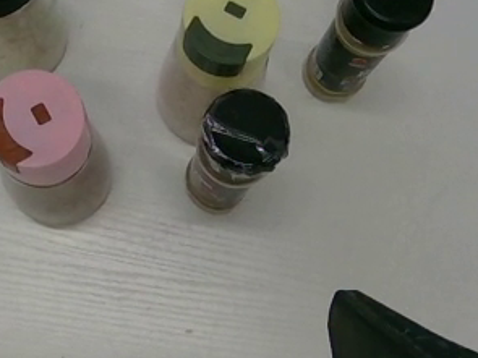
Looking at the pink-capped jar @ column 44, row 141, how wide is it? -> That'd be about 44 mm.
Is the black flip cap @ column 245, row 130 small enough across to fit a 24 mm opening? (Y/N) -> N
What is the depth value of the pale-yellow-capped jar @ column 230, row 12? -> 294 mm, roughly.
